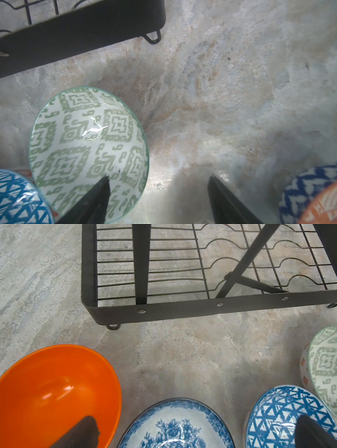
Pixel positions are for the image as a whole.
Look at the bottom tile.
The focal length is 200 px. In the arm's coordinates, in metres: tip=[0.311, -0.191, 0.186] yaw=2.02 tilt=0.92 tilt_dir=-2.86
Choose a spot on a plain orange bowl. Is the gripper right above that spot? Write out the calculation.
Plain orange bowl: pixel (44, 399)
Spot straight below the gripper: (167, 419)
Gap right in the image ≈ -0.127 m
Gap up in the image ≈ 0.020 m
Image right, in the arm's axes = (cos(yaw), sin(yaw)) = (cos(2.02), sin(2.02)) = (-0.434, 0.901)
Image up, in the arm's axes = (-sin(yaw), cos(yaw)) = (-0.901, -0.434)
Move = gap right * image right + gap up * image up = -0.127 * (-0.434, 0.901) + 0.020 * (-0.901, -0.434) = (0.037, -0.123) m
New position = tip + move = (0.311, -0.191) + (0.037, -0.123) = (0.348, -0.314) m
Length of the move = sqrt(0.037^2 + (-0.123)^2) = 0.128 m
Lined up (within 0.02 m)? 0.128 >= 0.02, so no
